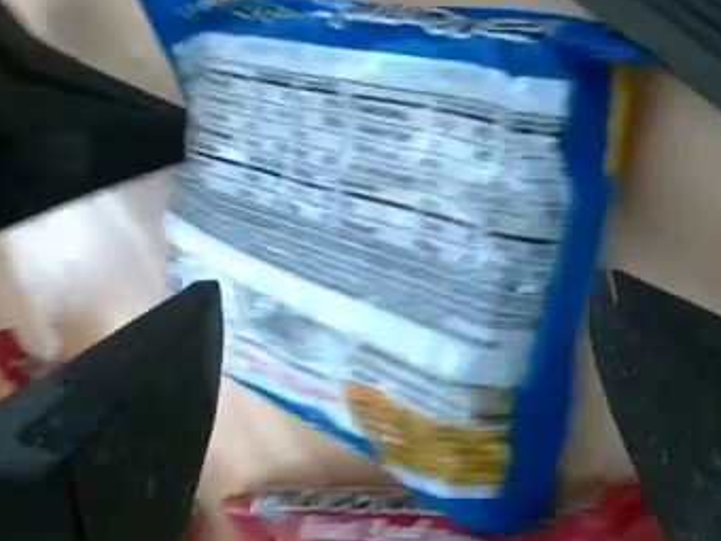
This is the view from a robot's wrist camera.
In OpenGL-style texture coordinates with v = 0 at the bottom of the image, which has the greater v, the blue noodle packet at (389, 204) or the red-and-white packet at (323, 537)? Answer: the blue noodle packet
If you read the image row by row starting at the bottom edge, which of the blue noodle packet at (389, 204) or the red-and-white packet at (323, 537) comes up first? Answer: the red-and-white packet
